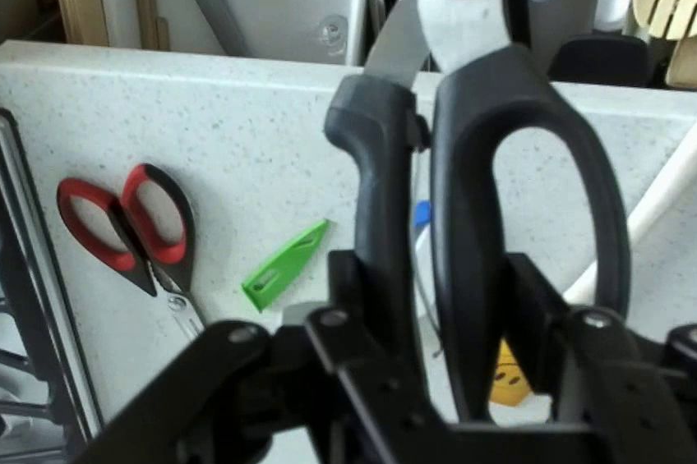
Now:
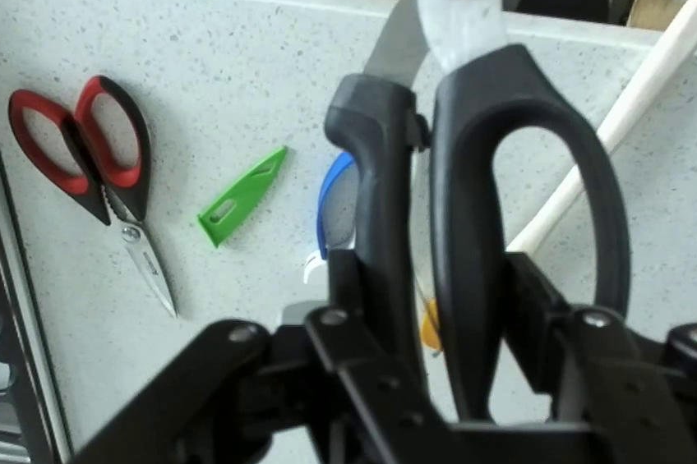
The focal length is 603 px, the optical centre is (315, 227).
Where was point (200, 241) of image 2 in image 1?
[244, 306]
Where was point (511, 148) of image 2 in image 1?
[552, 212]
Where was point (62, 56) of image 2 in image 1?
[106, 146]
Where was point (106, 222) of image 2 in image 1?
[152, 293]
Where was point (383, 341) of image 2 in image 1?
on the gripper
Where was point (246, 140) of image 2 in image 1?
[288, 215]
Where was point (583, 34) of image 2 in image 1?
[626, 106]
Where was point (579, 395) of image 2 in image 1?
on the gripper
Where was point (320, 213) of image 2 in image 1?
hidden
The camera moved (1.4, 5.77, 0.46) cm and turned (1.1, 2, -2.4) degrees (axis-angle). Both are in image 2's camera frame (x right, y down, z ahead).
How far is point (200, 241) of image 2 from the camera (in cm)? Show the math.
Same point in image 1: (244, 306)
Lens distortion: small
With the camera's turn undone = (244, 306) rotated by (-1.1, -2, 2.4) degrees = (219, 315)
Parallax in y = 315 - 241 = 74 px
Pixels from centre = 315 - 227 = 88 px
Depth = (focal length * move down - pixels from centre * move ahead) / parallax = (603 * 5.77 - 88 * 0.46) / 74 = (3479.31 - 40.48) / 74 = 3438.83 / 74 = 46.5 cm
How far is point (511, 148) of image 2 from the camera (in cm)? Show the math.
Same point in image 1: (552, 212)
Lens distortion: small
With the camera's turn undone = (552, 212) rotated by (-1.1, -2, 2.4) degrees = (528, 233)
Parallax in y = 233 - 148 = 85 px
Pixels from centre = 233 - 227 = 6 px
Depth = (focal length * move down - pixels from centre * move ahead) / parallax = (603 * 5.77 - 6 * 0.46) / 85 = (3479.31 - 2.76) / 85 = 3476.55 / 85 = 40.9 cm
